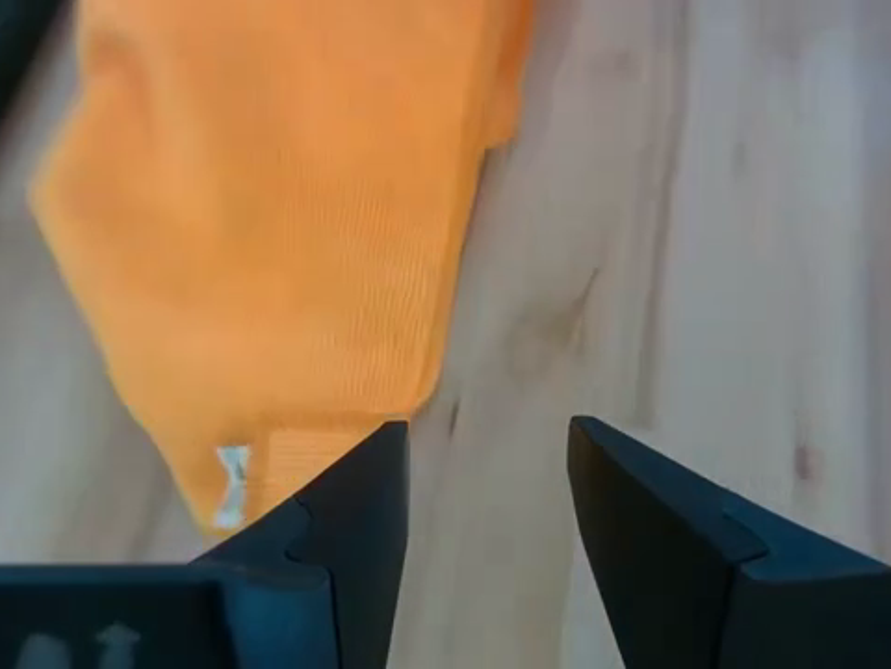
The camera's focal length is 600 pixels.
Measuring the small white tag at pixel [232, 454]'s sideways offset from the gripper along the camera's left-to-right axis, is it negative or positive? negative
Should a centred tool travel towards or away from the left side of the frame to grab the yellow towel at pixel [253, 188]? towards
